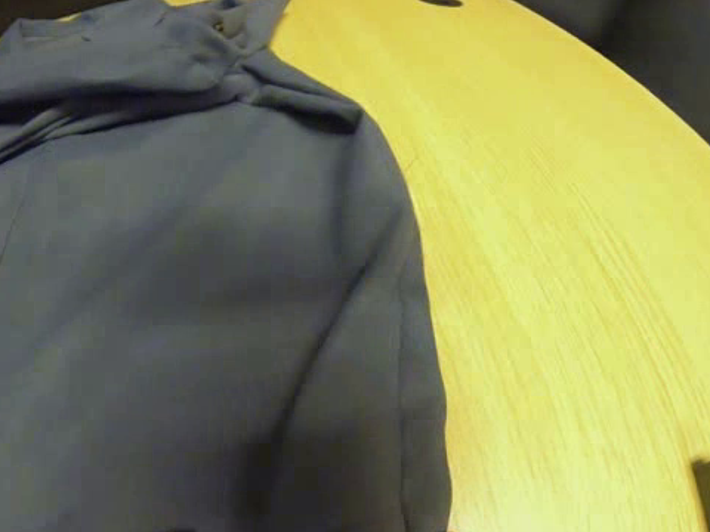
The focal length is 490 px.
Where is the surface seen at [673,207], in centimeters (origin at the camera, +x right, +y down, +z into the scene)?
(20.7, -5.4, 25.7)

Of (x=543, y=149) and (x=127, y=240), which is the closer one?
(x=127, y=240)

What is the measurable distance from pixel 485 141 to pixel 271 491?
24.4 centimetres

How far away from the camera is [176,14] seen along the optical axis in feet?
1.336

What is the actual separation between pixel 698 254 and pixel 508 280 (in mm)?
145

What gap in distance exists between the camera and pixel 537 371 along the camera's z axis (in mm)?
175

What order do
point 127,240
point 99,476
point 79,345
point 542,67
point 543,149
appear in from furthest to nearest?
point 542,67, point 543,149, point 127,240, point 79,345, point 99,476

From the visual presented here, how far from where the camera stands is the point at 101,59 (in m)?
0.234

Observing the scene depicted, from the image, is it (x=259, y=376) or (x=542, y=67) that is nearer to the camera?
(x=259, y=376)

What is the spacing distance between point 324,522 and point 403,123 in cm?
24.6

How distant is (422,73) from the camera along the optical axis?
33.1cm

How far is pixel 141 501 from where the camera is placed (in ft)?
0.404

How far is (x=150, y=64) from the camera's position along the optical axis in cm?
23.7

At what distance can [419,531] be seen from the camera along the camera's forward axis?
0.129m

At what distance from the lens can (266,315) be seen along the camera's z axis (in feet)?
0.563

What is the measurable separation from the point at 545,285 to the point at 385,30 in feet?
1.063

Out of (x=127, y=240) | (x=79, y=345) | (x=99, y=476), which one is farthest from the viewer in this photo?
(x=127, y=240)

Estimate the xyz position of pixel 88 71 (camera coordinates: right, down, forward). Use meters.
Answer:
(-0.150, -0.141, 0.229)

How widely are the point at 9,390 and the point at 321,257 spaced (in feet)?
0.455

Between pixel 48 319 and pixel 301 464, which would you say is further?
pixel 48 319

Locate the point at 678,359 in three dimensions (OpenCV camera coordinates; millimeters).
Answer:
(156, 41, 184)

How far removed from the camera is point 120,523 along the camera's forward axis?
117 millimetres

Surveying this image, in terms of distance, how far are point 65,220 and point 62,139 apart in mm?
95
